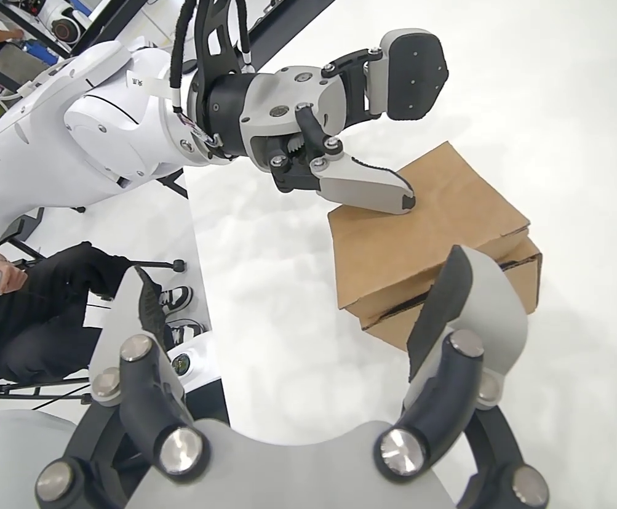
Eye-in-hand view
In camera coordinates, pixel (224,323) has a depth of 12.4 inches.
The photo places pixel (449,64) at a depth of 11.1 inches.
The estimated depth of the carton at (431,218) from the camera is 5.7 inches.
